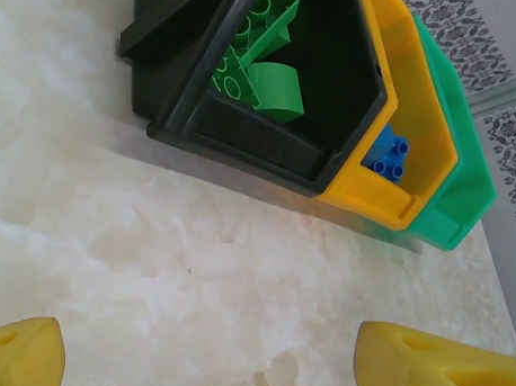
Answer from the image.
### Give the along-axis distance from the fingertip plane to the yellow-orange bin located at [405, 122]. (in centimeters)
About 25.7 cm.

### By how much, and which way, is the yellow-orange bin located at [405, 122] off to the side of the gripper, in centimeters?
15.1 cm to the right.

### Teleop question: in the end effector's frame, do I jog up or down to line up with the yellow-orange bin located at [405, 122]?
Down.

